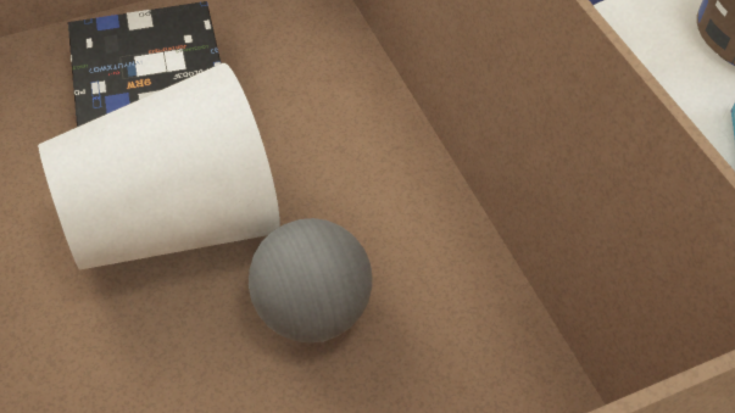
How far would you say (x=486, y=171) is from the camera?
46.3 centimetres

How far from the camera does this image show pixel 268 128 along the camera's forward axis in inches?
20.17

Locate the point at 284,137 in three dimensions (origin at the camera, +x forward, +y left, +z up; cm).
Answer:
(50.9, 4.6, 3.9)

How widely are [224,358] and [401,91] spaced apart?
0.19m

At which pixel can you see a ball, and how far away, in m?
(310, 280), 0.394 m

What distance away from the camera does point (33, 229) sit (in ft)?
1.54

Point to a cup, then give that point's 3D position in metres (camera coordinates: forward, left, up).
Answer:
(163, 174), at (0.400, 0.089, 0.014)

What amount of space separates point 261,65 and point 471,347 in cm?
21.5

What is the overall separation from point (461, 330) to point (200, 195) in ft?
0.46

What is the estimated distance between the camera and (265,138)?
50.8 cm

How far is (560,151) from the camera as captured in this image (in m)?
0.38

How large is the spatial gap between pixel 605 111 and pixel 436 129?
17.8 cm

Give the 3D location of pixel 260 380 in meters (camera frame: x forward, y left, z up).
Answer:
(0.423, 0.049, -0.080)

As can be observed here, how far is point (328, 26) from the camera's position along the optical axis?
0.56 metres

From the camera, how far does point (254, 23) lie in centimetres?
56.2

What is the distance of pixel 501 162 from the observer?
1.452 feet
